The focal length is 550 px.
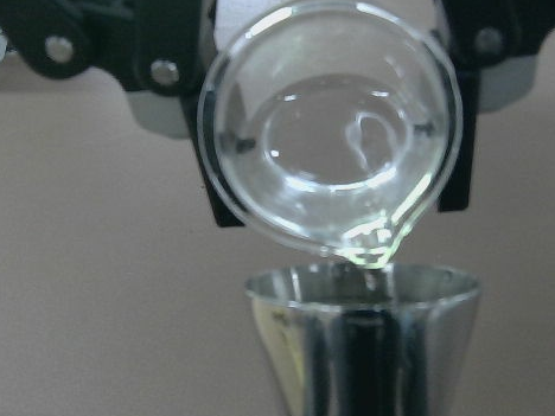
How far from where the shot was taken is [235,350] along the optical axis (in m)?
0.326

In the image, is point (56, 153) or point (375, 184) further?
point (56, 153)

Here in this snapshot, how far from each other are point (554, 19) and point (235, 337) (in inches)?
10.79

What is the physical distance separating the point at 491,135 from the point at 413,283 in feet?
1.256

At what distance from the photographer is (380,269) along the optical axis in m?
0.136

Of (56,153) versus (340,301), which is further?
(56,153)

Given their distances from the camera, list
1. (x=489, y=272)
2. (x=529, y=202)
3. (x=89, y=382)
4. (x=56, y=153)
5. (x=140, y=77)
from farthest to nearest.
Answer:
1. (x=56, y=153)
2. (x=529, y=202)
3. (x=489, y=272)
4. (x=89, y=382)
5. (x=140, y=77)

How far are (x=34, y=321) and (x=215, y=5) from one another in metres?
0.318

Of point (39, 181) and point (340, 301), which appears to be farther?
point (39, 181)

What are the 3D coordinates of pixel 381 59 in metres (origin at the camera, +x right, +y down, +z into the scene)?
(0.021, -0.029, 0.107)

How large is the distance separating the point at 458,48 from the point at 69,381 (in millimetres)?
299

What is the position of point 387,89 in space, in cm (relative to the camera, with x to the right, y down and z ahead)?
(2.2, -2.4, 10.9)

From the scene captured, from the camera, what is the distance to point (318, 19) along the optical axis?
10.6cm

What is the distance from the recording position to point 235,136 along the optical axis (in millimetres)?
114

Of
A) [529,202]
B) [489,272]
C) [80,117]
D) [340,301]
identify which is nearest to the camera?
[340,301]

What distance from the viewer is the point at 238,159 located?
116 millimetres

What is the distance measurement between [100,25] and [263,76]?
32 millimetres

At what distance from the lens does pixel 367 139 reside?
0.114 meters

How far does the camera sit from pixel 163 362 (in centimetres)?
32.5

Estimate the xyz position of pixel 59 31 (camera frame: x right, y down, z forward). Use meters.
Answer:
(-0.038, -0.031, 0.098)

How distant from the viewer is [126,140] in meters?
0.537

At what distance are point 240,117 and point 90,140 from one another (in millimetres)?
467

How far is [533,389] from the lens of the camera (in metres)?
0.282
